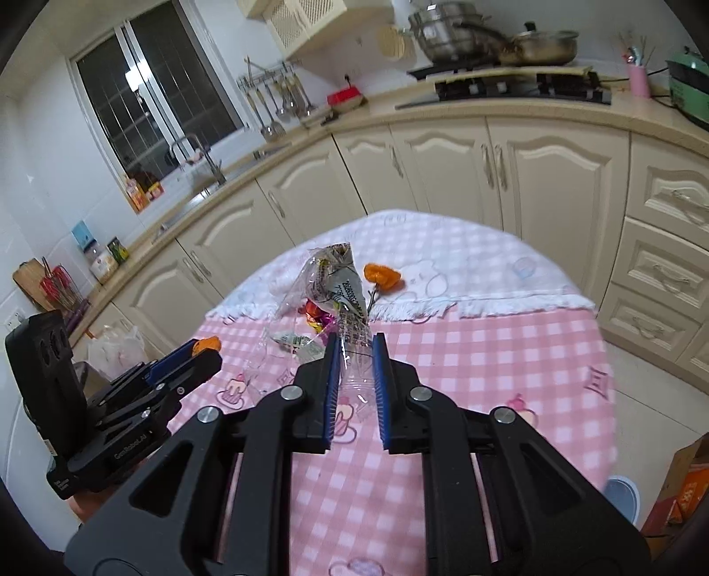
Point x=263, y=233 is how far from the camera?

1193 millimeters

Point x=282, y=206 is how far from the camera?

1206 millimeters

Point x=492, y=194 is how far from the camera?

769 millimeters

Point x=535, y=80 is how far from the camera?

602 millimeters

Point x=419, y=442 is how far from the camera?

65 millimeters

